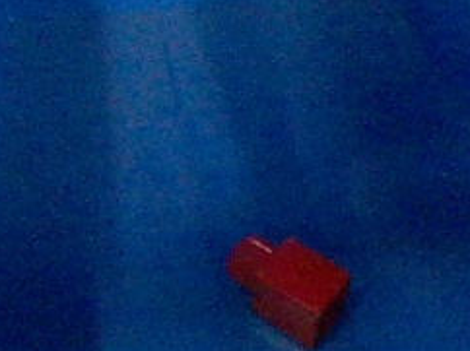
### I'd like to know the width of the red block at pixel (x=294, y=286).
6 cm

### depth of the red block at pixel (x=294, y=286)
37 cm

